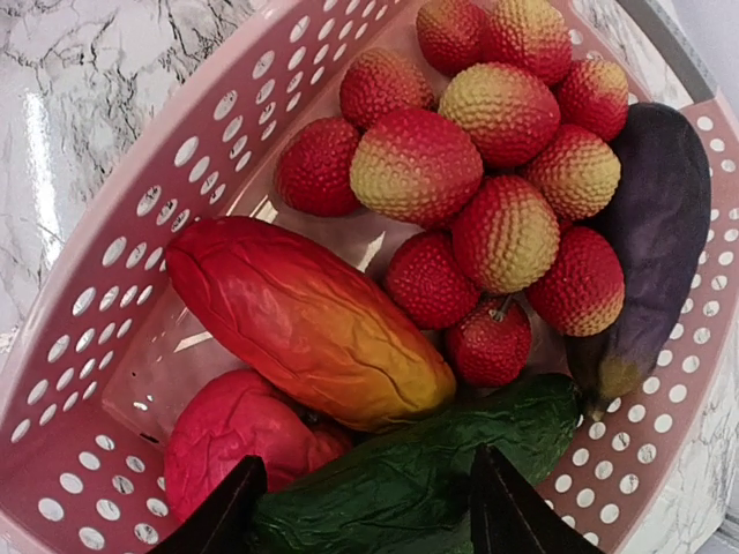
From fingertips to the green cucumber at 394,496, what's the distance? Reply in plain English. roughly 0.014 m
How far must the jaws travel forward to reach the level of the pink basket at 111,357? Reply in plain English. Around 0.039 m forward.
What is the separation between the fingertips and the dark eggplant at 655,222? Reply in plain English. Roughly 0.142 m.
